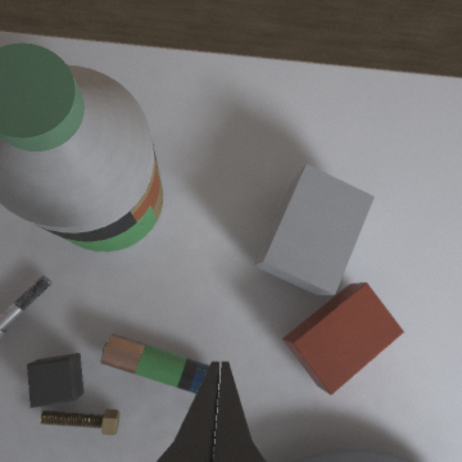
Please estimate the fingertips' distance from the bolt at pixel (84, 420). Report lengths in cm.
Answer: 15.3 cm.
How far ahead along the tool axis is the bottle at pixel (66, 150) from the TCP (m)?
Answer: 0.023 m.
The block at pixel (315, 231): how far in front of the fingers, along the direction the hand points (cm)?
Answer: 12.4 cm.
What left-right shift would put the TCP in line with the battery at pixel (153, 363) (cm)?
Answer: Left by 4.5 cm.
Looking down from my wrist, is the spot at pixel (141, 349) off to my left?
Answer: Yes.
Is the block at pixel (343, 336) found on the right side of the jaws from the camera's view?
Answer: Yes.
